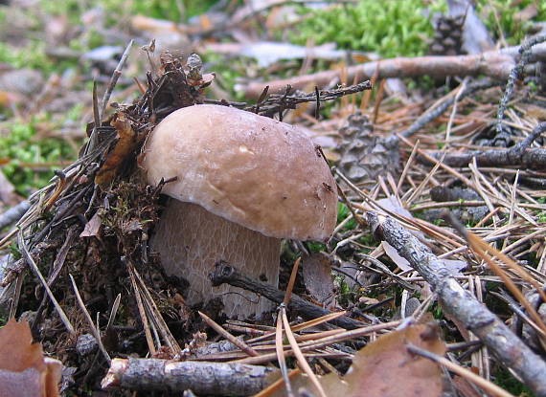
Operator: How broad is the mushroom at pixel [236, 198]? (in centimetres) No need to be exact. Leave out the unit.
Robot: 8
